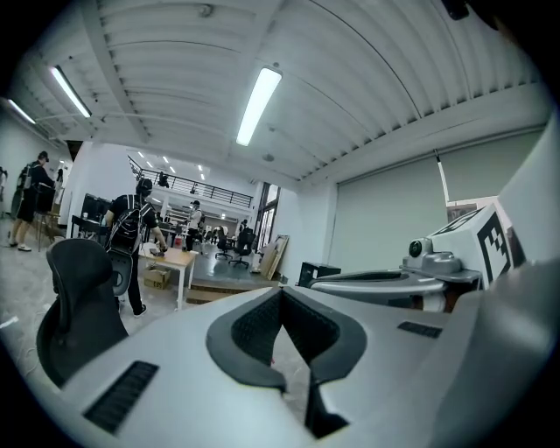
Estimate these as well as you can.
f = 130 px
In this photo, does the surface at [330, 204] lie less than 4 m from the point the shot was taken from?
yes

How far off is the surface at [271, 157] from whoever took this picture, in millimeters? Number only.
1923

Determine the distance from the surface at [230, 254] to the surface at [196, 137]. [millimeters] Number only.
4003

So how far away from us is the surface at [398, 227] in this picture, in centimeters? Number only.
137.6

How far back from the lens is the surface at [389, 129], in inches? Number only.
48.4

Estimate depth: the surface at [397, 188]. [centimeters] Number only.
144.3

